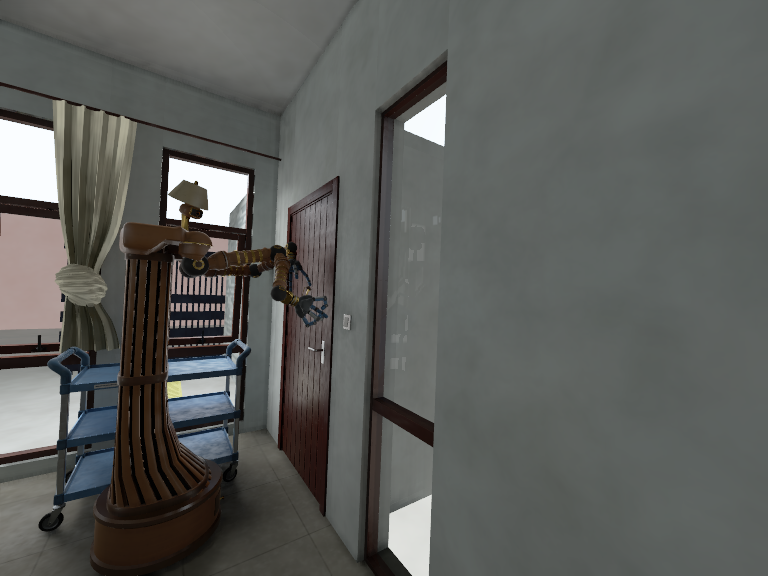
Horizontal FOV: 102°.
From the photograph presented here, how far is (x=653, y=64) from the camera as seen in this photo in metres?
0.695

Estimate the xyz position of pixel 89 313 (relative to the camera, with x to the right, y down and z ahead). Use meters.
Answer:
(-2.176, 0.188, 2.300)

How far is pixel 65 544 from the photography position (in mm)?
1678

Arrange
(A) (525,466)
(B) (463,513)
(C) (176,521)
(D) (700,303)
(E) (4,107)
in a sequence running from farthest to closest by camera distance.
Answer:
(E) (4,107) → (C) (176,521) → (B) (463,513) → (A) (525,466) → (D) (700,303)

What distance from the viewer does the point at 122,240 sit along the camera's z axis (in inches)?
56.99

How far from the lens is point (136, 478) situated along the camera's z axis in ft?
5.148

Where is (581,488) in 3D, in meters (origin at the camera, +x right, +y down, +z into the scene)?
(0.494, 0.501, 0.779)

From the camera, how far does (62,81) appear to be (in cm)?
231.4

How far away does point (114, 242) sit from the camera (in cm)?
248.8

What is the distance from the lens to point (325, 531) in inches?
72.41

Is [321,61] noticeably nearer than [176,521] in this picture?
No

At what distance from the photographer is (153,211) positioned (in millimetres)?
2628

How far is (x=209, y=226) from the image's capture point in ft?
9.507

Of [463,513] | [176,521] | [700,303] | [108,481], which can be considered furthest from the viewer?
[108,481]

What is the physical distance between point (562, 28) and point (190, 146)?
117.19 inches

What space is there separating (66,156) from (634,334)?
3.435 meters

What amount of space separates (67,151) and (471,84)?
9.431ft

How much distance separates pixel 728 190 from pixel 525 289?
449 millimetres

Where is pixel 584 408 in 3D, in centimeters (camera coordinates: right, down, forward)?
(50.3, 30.2, 78.0)

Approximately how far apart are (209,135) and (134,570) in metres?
3.099

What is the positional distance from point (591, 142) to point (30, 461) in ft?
12.346

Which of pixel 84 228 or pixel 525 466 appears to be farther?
pixel 84 228

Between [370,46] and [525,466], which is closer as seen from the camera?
[525,466]
